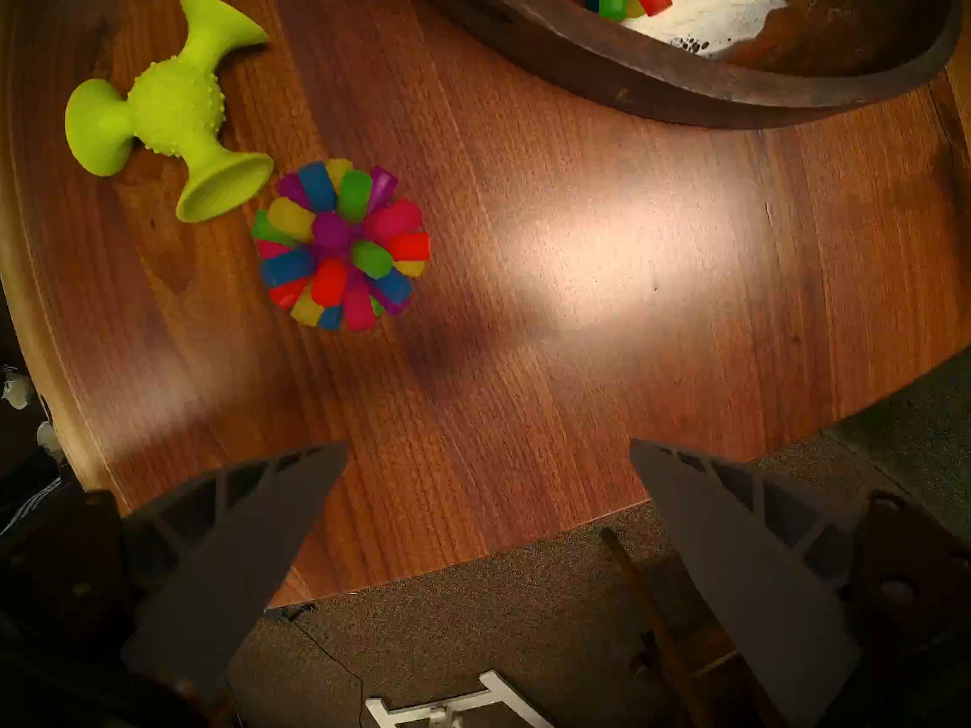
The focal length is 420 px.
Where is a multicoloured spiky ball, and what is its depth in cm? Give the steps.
Location: (342, 248)
Edges: (312, 163), (370, 327)
Apparent span = √((370 − 312)² + (327 − 163)²) = 174 px
Physical span ≈ 6.9 cm
Distance from the camera = focal length × physical span / apparent span = 420 × 6.9 / 174 = 16.7 cm
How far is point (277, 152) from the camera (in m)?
0.202
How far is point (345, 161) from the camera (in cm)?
17.4
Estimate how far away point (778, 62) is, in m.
0.184
